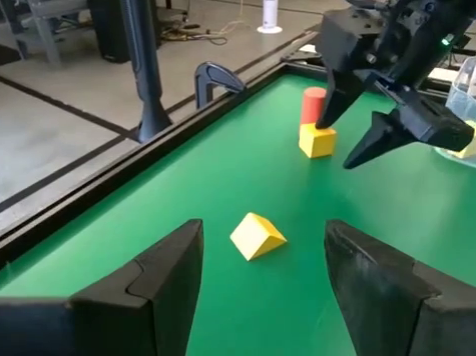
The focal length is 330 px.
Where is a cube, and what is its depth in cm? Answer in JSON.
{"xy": [316, 142], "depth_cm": 36.7}
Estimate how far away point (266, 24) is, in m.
3.652
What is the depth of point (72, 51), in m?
3.391
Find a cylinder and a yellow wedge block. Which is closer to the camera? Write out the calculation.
Cylinder: pixel (315, 99), depth ≈ 37.0 cm
Yellow wedge block: pixel (256, 236), depth ≈ 26.7 cm
Depths: 26.7 < 37.0
Closer: yellow wedge block
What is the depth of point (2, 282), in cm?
25.3
